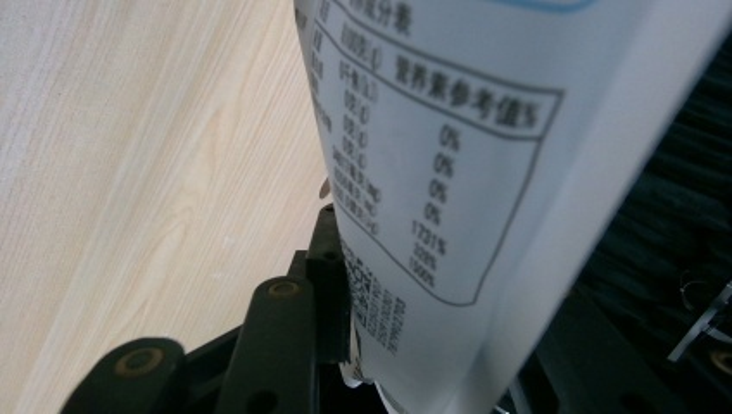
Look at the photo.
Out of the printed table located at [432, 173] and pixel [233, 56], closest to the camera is the printed table located at [432, 173].
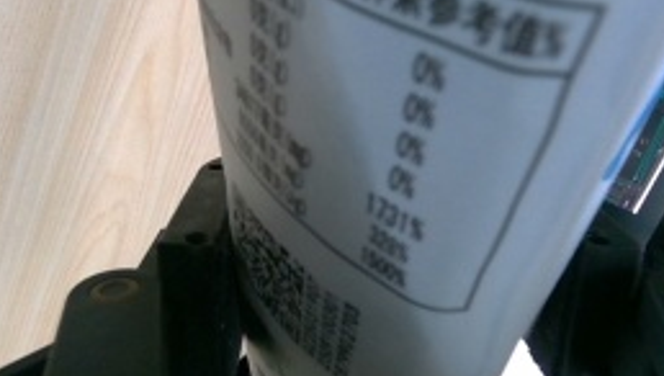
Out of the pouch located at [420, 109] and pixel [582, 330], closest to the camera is the pouch located at [420, 109].
